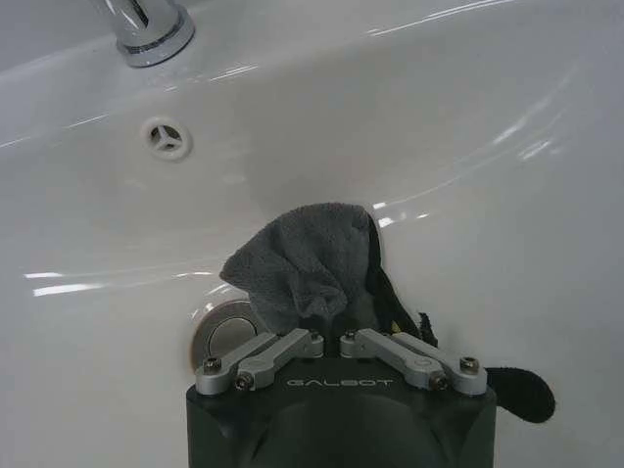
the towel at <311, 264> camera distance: 21 centimeters
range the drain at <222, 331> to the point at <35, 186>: 16 centimeters
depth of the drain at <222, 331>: 27 centimeters
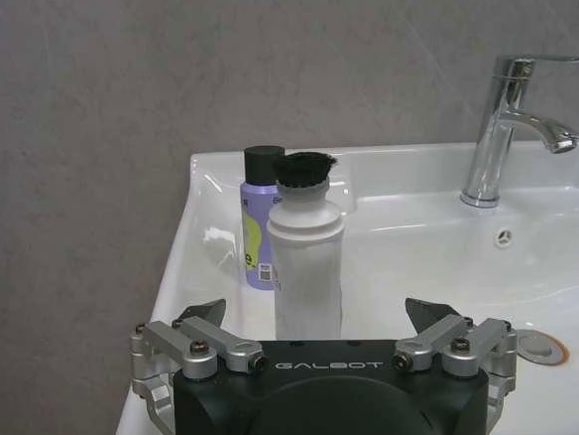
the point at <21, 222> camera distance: 53 centimeters
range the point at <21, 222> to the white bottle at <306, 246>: 51 centimeters
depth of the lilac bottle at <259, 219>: 32 centimeters
